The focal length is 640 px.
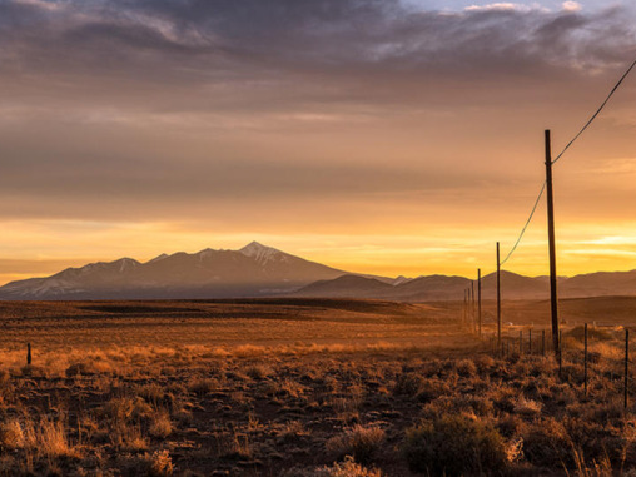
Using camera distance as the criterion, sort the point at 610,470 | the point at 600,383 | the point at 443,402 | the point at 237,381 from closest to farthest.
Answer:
1. the point at 610,470
2. the point at 443,402
3. the point at 600,383
4. the point at 237,381

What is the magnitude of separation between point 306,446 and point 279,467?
143 centimetres

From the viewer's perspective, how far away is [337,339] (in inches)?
2293

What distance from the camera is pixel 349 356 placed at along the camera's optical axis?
3712 cm

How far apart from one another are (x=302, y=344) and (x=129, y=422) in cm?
3209

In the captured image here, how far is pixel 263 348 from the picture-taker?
41.6m

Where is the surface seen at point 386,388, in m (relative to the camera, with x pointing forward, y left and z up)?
(20.45, -2.20, -4.84)

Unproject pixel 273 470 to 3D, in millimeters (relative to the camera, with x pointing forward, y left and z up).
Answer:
(11159, 773, -4051)

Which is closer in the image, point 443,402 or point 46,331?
point 443,402

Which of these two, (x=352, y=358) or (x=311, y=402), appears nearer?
(x=311, y=402)

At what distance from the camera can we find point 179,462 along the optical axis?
38.3 feet

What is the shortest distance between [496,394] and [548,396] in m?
1.81

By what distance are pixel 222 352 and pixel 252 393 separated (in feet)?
61.3

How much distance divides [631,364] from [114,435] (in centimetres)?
1857

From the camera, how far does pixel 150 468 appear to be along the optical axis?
10569 mm

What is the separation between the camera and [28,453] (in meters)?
11.7

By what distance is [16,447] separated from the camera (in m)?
12.4

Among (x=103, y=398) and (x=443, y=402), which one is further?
(x=103, y=398)

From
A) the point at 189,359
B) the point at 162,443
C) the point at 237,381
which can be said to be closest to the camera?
the point at 162,443

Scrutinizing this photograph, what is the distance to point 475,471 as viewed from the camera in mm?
9823

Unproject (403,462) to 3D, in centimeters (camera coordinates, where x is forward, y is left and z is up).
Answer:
(1098, -148, -388)

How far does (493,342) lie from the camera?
146 feet

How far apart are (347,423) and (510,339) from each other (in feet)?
111
